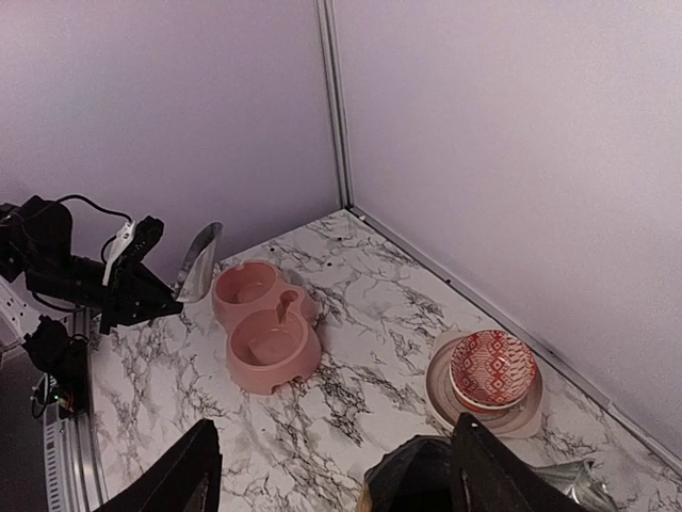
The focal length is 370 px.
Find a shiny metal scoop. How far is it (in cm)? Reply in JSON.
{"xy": [195, 274], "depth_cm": 40.5}
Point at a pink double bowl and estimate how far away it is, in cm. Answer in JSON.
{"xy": [266, 315], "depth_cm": 63.0}
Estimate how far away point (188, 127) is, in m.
0.72
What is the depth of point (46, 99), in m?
0.53
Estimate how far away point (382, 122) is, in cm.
74.5
